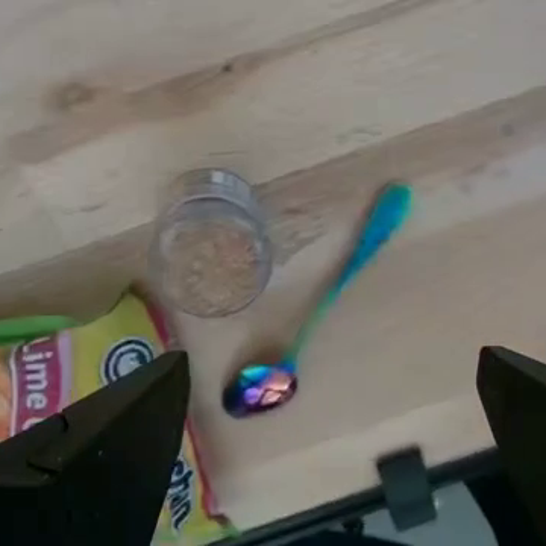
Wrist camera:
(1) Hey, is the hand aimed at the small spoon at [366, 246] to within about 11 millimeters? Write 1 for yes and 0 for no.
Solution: 0
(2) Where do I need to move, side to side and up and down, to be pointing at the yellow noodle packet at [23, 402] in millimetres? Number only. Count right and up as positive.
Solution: [-109, -52]
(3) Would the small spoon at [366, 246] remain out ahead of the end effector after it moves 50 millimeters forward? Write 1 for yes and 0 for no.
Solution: 1
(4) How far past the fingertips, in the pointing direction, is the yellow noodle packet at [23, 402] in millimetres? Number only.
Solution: 61
